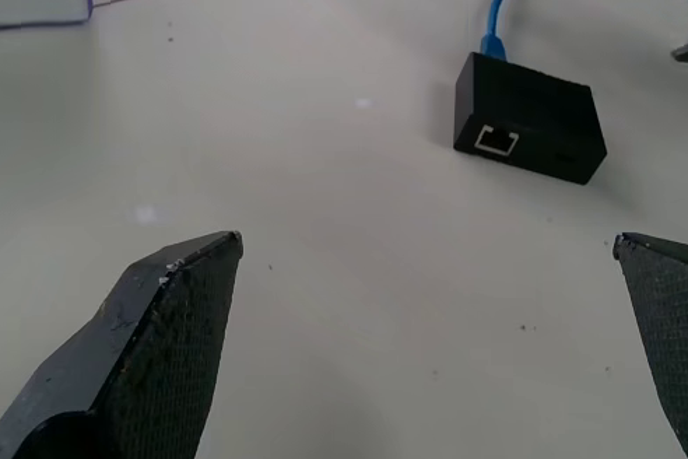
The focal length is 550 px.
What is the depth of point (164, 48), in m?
0.205
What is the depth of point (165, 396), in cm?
6.9
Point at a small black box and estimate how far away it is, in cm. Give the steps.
Pixel: (526, 119)
Edges: (457, 99), (602, 139)
Span in pixels = sqrt((602 - 457)**2 + (139 - 99)**2) = 150 px
Physical span ~ 5.7 cm
Distance from the camera = focal length * physical span / span in pixels = 550 * 5.7 / 150 = 20.9 cm
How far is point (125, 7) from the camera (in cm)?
21.5
